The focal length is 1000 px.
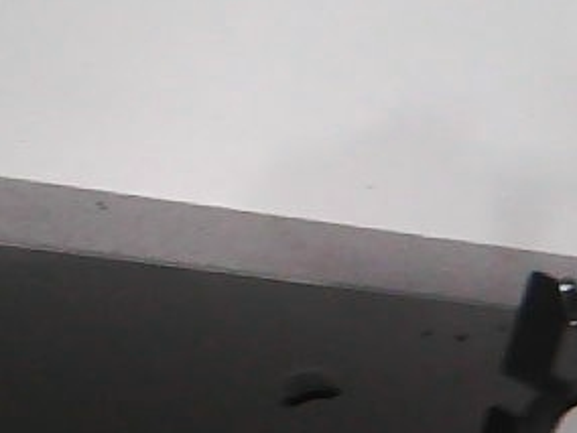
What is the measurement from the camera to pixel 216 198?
58.2 cm

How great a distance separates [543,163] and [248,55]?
0.628 feet

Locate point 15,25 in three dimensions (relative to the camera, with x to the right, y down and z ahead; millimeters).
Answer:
(-142, -99, 525)

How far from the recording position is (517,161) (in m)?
0.600

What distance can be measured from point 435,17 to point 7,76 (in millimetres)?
234

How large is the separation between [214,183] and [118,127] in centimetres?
6.3

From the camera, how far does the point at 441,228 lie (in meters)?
0.610

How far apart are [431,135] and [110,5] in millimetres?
196

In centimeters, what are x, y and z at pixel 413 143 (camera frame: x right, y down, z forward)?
(7.3, -4.3, 58.5)

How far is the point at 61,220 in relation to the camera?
20.75 inches

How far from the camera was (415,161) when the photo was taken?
0.590m

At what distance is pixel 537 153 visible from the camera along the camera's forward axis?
60.0 cm

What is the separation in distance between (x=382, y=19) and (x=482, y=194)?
12.6cm

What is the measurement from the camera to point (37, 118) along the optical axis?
1.792 feet

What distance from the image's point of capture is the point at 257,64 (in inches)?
21.76

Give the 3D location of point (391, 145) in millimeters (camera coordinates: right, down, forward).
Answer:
(60, -41, 584)

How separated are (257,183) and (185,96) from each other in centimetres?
6.6

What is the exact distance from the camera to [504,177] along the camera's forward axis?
603 mm
